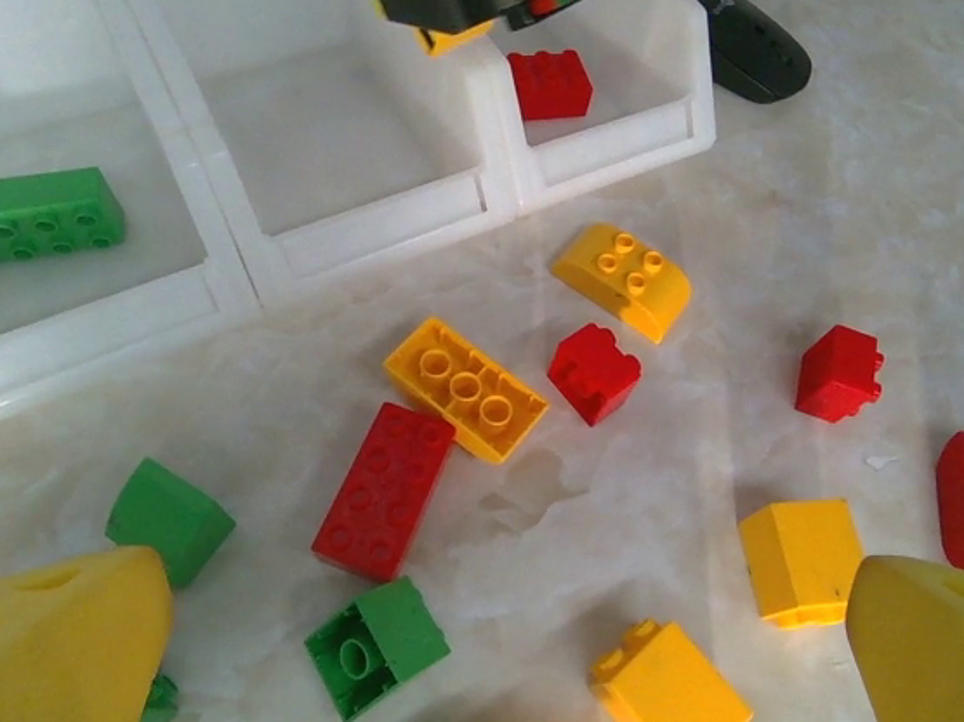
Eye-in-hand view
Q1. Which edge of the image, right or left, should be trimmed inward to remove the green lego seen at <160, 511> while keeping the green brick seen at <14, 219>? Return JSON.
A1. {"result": "right"}

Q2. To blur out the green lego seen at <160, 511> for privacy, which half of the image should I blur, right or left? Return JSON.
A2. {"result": "left"}

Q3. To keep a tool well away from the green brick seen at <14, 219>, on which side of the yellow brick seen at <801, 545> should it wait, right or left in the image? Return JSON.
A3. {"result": "right"}

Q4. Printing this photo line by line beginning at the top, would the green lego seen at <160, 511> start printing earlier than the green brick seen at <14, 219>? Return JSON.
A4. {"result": "no"}

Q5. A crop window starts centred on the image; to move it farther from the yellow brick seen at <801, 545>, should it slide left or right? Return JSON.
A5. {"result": "left"}

